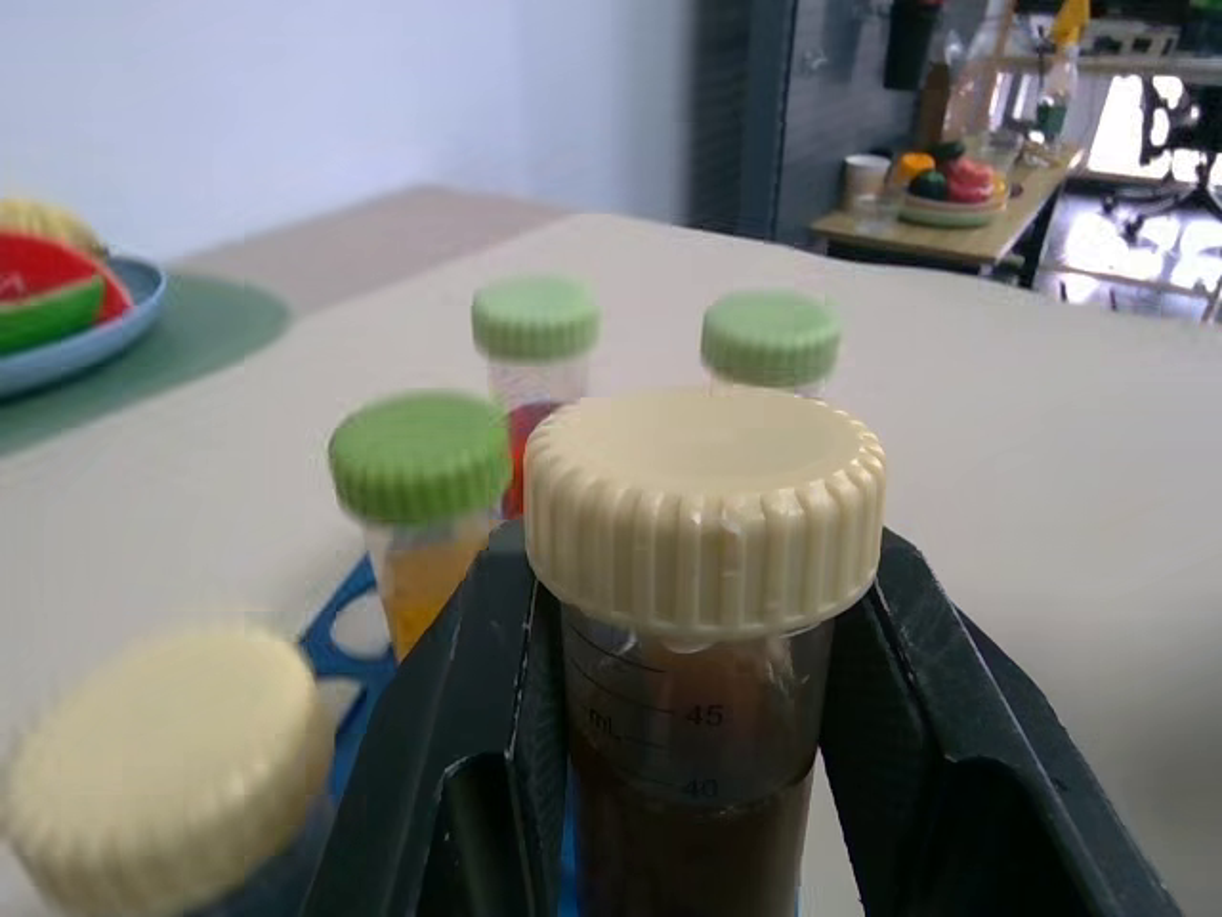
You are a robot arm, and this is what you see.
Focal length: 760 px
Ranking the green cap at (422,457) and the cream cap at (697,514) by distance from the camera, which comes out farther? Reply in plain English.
Comparing how far the green cap at (422,457) and the cream cap at (697,514) are from the camera, the farther is the green cap.

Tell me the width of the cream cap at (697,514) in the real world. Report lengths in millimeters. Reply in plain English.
To grasp the cream cap at (697,514), the gripper must open about 30 mm.

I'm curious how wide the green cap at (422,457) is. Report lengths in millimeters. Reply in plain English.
To grasp the green cap at (422,457), the gripper must open about 34 mm.

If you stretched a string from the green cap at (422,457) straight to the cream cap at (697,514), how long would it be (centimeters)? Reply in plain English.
The green cap at (422,457) and the cream cap at (697,514) sit about 9.2 cm from each other.

